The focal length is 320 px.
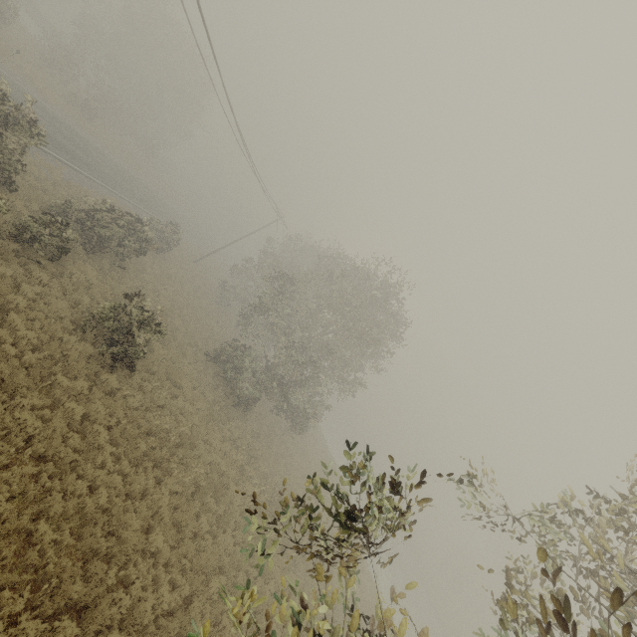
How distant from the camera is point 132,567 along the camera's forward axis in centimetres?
854

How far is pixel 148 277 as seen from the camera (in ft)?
71.5

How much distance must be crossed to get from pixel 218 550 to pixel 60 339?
9.80 metres

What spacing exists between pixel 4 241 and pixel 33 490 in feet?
30.5

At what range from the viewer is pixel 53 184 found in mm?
18453

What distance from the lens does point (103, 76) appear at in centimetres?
3459

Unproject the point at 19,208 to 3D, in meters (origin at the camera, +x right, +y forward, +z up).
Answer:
(-12.63, 13.45, 4.65)

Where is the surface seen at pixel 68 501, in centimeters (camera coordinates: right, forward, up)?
(-648, 824, -473)

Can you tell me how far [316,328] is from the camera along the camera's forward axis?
28500 millimetres

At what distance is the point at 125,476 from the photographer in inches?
416

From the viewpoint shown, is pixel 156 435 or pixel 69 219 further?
pixel 69 219

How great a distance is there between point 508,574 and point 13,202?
65.6 ft

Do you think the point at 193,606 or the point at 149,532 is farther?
the point at 149,532

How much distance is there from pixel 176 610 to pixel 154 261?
22.6 meters

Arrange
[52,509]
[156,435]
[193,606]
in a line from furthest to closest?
[156,435]
[193,606]
[52,509]

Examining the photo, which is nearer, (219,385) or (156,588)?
(156,588)

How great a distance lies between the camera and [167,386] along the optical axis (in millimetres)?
15016

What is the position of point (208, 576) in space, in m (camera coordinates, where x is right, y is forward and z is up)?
(-3.70, 10.72, -8.69)

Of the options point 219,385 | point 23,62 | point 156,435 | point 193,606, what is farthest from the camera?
point 23,62

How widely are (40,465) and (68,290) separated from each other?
7789 millimetres
